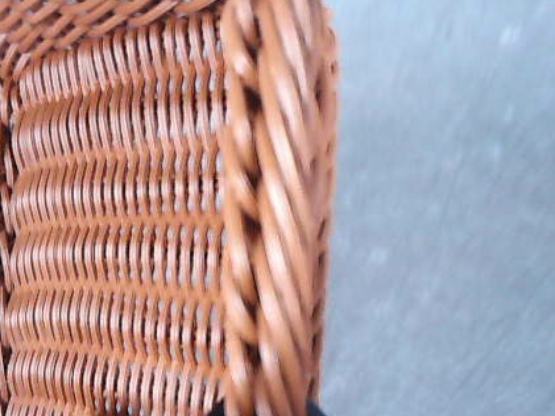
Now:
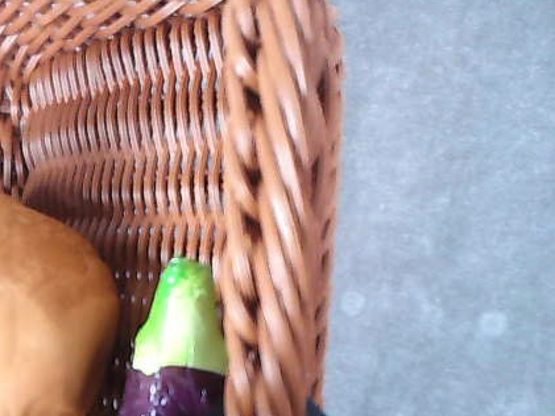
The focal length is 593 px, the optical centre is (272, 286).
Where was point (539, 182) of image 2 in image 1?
[424, 176]
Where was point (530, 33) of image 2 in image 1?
[439, 85]
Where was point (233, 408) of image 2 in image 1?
moved
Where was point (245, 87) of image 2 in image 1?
moved
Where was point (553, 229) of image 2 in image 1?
[425, 206]
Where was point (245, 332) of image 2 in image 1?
moved
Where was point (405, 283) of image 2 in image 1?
hidden
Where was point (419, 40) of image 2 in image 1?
[371, 67]
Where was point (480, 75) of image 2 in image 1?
[403, 101]
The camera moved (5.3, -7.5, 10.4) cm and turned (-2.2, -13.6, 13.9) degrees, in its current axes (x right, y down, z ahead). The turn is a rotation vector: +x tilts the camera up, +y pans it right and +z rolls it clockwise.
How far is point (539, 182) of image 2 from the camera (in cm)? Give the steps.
Match in image 1: (424, 176)
Lens distortion: small
With the camera's turn undone = (424, 176) rotated by (2.2, 13.6, -13.9) degrees = (549, 86)
Shift in y = 86 - 182 = -96 px
Pixels from centre = 86 - 286 = -200 px
Depth = (focal length * move down - pixels from centre * move ahead) / shift = (593 * (-7.5) - (-200) * 10.4) / (-96) = (-4447.5 - (-2080)) / (-96) = -2367.5 / (-96) = 24.7 cm
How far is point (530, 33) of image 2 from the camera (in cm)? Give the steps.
Match in image 1: (439, 85)
Lens distortion: small
With the camera's turn undone = (439, 85) rotated by (2.2, 13.6, -13.9) degrees = (543, -17)
Shift in y = -17 - 33 = -50 px
Pixels from centre = -17 - 286 = -303 px
Depth = (focal length * move down - pixels from centre * move ahead) / shift = (593 * (-7.5) - (-303) * 10.4) / (-50) = (-4447.5 - (-3151.2)) / (-50) = -1296.3 / (-50) = 25.9 cm
